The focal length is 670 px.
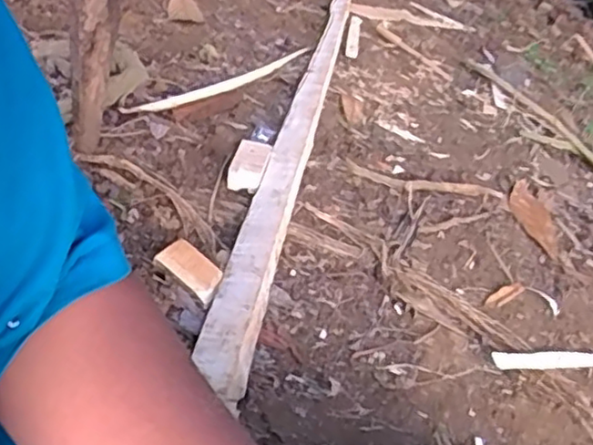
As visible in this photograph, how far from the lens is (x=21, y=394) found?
0.29 metres

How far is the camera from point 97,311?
0.30 meters

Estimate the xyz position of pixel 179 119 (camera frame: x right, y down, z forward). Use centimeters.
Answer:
(-17.7, -15.5, 101.7)

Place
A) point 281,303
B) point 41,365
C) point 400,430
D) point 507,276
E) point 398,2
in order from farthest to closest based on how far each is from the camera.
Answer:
point 398,2
point 507,276
point 281,303
point 400,430
point 41,365

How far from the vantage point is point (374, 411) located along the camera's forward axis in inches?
29.13

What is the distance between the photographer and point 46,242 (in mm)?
281

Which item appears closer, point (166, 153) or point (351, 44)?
point (166, 153)

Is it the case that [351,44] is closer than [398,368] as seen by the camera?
No

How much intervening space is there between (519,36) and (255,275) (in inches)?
75.49

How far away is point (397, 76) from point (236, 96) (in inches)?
15.31

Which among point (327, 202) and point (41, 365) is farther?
point (327, 202)

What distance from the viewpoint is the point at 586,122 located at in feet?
6.89

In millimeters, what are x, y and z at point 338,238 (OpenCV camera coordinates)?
(56, 21, 907)

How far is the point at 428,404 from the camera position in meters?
0.76

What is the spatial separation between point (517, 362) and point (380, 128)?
0.48 meters

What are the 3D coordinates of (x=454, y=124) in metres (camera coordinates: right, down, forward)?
(0.289, -0.179, 1.242)

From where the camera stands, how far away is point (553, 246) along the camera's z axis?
1.04 metres

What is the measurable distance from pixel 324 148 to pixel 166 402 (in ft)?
2.69

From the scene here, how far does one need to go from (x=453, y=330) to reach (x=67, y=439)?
0.63 meters

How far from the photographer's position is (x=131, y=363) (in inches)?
11.39

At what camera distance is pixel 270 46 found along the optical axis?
4.300 ft

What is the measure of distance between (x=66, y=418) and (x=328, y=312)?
0.56 metres

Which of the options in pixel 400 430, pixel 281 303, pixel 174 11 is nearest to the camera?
pixel 400 430
